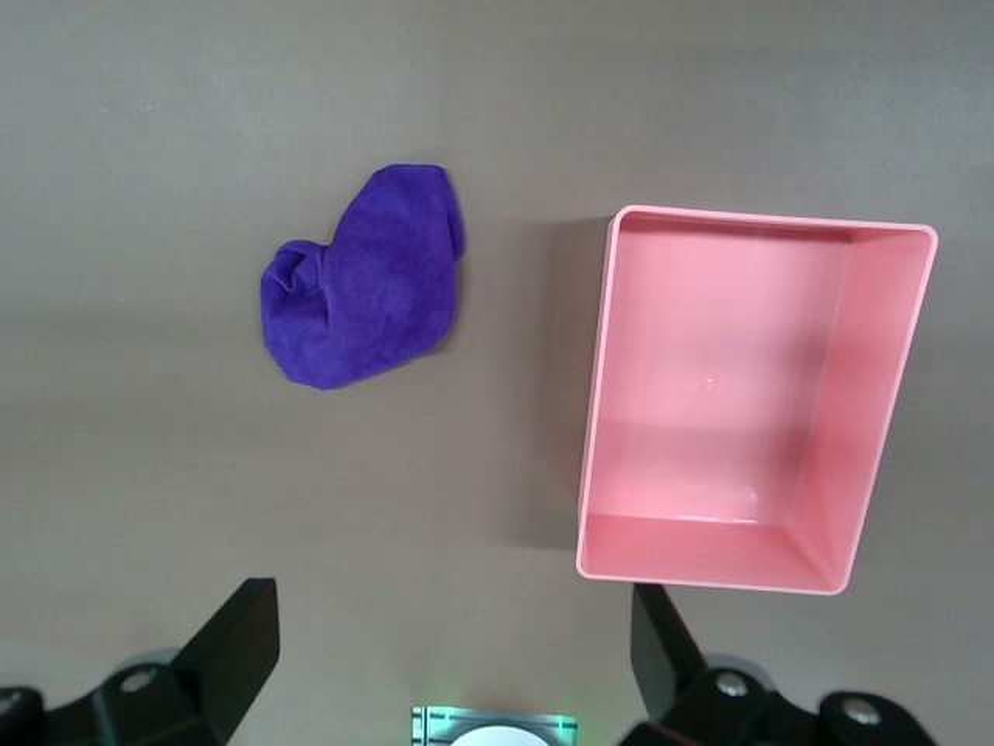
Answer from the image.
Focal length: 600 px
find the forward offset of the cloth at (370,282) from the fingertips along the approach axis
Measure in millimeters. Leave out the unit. 393
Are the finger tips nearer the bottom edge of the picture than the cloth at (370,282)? yes
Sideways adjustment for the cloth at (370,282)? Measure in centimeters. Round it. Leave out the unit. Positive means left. 10
